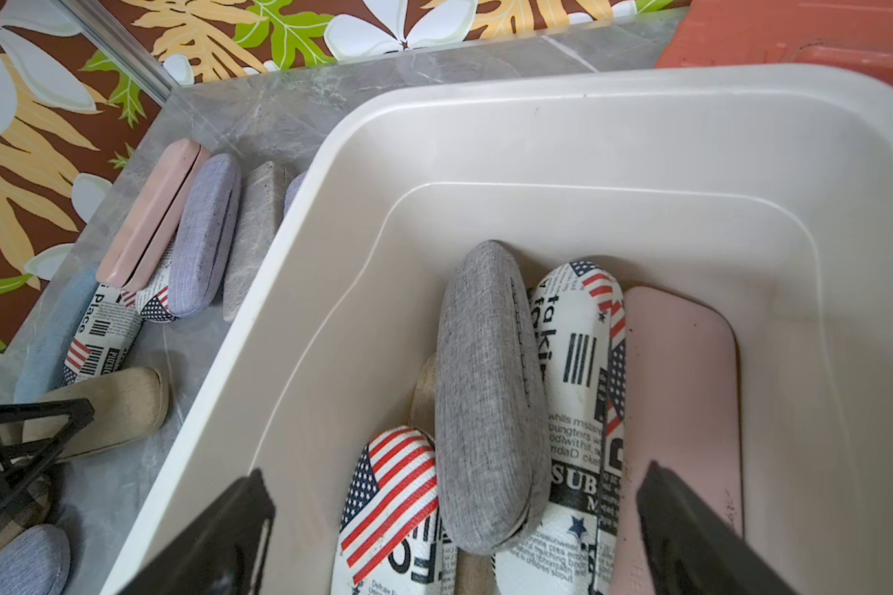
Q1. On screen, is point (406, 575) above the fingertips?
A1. No.

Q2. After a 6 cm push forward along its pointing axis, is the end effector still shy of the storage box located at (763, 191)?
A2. yes

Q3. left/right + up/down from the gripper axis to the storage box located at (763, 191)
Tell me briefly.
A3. It's 13.0 cm to the right and 3.0 cm up.

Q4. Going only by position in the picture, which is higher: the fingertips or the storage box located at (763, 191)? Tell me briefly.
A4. In the picture, the storage box located at (763, 191) appears higher than the fingertips.

